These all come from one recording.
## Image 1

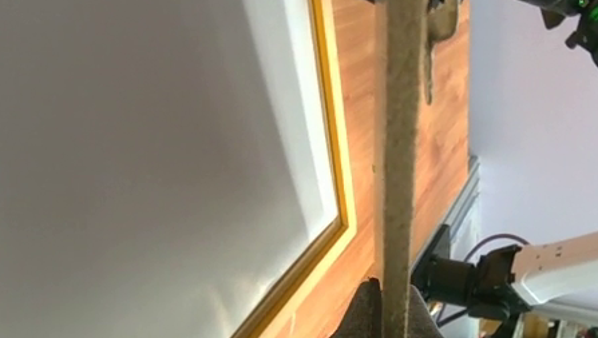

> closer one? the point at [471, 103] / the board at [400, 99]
The board at [400, 99]
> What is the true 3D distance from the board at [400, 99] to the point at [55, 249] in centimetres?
24.9 centimeters
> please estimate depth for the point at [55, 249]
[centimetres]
28.2 centimeters
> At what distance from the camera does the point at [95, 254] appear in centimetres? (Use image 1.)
30.1 centimeters
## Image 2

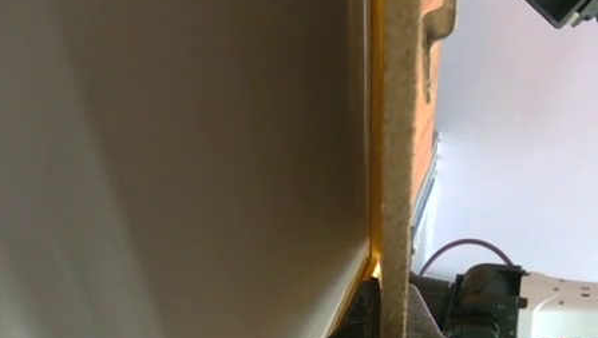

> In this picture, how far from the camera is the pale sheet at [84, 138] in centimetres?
16.4 centimeters
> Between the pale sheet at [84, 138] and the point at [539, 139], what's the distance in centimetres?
75.2 centimeters
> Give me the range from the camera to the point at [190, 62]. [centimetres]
20.6 centimeters
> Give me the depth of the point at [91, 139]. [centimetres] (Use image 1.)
29.4 centimeters
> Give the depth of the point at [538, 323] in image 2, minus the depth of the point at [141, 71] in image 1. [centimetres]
23.6 centimeters
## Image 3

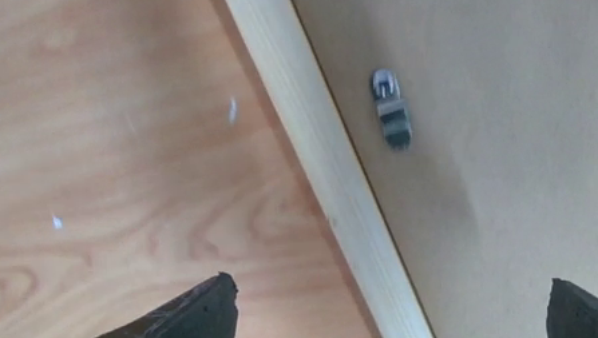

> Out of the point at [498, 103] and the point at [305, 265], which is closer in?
The point at [498, 103]
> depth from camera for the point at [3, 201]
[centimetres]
18.6 centimeters
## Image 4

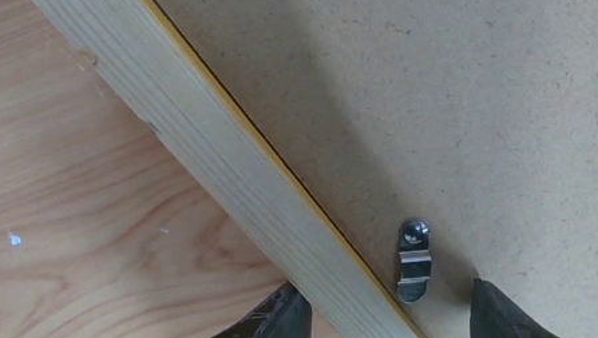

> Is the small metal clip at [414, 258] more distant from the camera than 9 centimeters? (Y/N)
Y
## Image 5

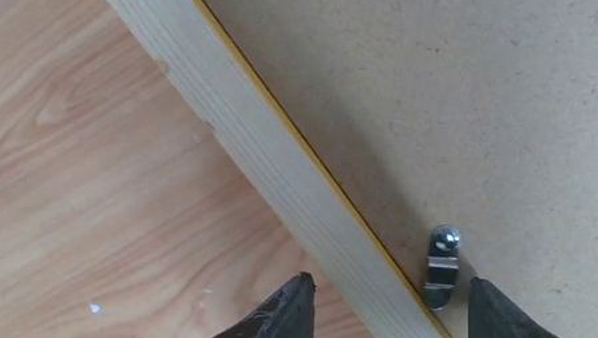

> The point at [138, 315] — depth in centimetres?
16.8 centimeters
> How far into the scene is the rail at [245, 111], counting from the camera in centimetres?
13.3 centimeters
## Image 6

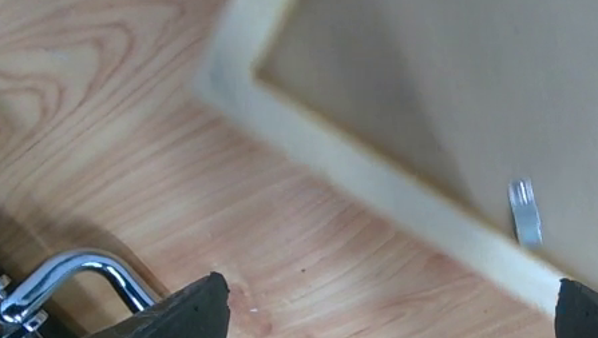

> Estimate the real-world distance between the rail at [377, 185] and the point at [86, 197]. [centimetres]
9.9 centimeters
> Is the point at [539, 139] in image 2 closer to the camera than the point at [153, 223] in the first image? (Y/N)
N
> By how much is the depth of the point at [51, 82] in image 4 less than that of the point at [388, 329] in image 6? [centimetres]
8.6 centimeters
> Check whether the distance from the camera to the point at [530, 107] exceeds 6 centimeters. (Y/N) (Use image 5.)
Y
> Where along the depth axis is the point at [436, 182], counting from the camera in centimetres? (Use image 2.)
90.4 centimeters
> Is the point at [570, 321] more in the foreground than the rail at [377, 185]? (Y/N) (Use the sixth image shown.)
Y
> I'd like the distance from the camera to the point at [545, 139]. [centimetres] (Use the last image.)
18.1 centimeters
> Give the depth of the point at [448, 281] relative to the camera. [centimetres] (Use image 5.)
15.1 centimeters
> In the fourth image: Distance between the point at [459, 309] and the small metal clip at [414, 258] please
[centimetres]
2.5 centimeters
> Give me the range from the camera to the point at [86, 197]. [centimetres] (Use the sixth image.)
20.9 centimeters
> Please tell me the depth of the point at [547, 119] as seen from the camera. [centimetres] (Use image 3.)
16.5 centimeters
